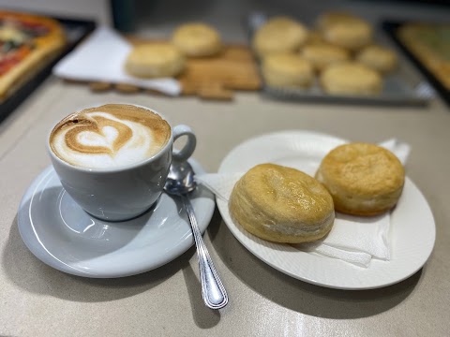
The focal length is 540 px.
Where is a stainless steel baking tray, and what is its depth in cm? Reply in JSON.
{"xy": [391, 91], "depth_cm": 77.9}
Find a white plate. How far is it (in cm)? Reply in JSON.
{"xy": [322, 268], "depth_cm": 46.5}
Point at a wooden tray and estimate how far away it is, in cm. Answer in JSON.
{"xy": [209, 75], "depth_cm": 76.8}
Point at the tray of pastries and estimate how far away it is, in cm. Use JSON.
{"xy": [333, 62], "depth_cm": 80.3}
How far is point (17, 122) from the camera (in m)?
0.648
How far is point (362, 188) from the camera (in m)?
0.510
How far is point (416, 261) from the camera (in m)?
0.474
